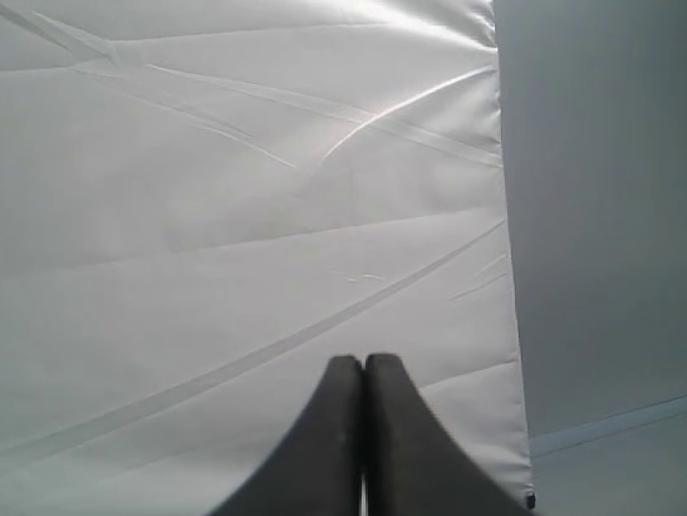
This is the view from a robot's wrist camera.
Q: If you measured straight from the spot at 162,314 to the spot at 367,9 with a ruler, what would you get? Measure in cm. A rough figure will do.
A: 52 cm
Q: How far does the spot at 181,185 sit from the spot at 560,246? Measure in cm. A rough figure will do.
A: 61 cm
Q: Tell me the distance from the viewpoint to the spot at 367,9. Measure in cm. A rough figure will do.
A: 89 cm
